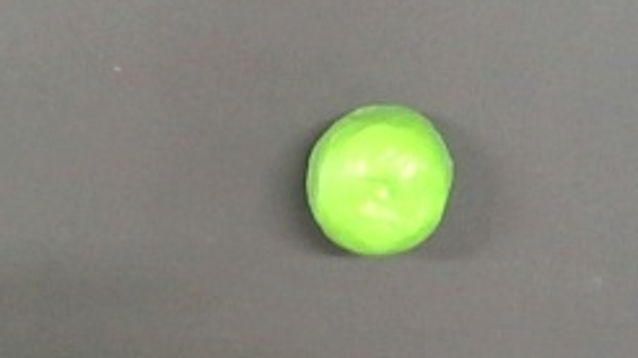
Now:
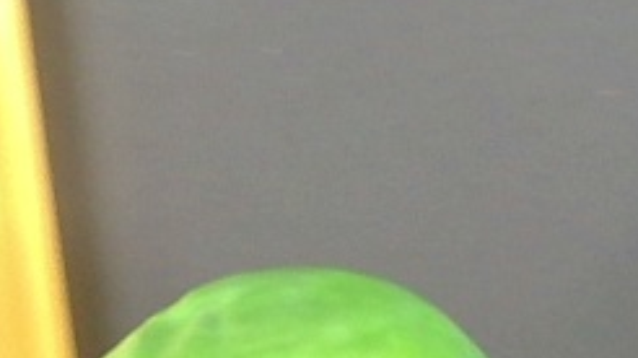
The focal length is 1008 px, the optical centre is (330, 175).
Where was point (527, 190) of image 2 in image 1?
[31, 152]
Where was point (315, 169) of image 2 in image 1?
out of view
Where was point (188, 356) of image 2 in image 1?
out of view
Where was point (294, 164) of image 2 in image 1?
out of view
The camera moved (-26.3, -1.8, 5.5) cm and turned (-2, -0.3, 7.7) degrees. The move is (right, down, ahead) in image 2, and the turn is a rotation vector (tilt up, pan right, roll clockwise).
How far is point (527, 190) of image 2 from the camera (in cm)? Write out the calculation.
In image 1: (31, 152)
Lens distortion: small
With the camera's turn undone = (31, 152) rotated by (2, 0.3, -7.7) degrees = (34, 157)
Disparity in x = 34 − 527 = -493 px
Pixels from centre = 34 − 330 = -296 px
Depth = (focal length × move right − pixels from centre × move ahead) / disparity = (1008 × (-26.3) − (-296) × 5.5) / (-493) = (-26510.4 − (-1628)) / (-493) = -24882.4 / (-493) = 50.5 cm
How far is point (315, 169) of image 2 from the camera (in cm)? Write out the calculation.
In image 1: out of view, so can't triangulate
Depth ≈ 49.9 cm
